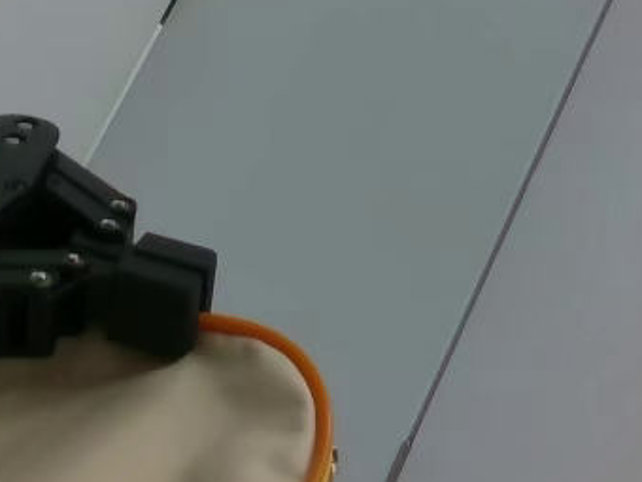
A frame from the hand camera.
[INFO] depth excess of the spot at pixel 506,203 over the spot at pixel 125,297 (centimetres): 42.0
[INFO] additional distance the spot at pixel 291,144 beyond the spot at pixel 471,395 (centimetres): 16.0
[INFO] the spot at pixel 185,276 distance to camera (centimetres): 24.1
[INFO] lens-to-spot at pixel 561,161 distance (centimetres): 65.4
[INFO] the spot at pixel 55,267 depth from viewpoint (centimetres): 23.5
